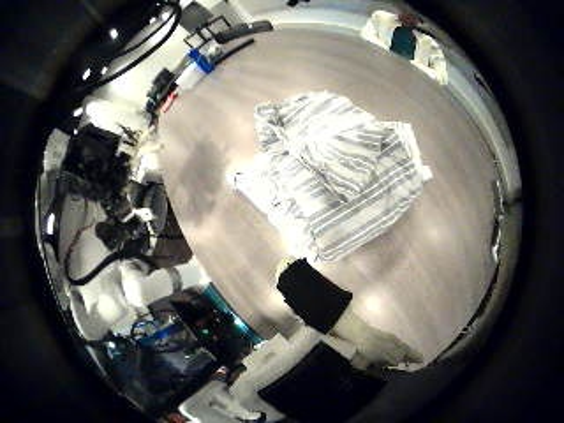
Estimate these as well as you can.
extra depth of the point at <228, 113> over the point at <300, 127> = 0.12 meters
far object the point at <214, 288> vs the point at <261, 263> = The point at <214, 288>
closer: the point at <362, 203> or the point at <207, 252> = The point at <362, 203>
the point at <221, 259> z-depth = 0.35 meters
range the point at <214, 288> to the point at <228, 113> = 0.67 meters
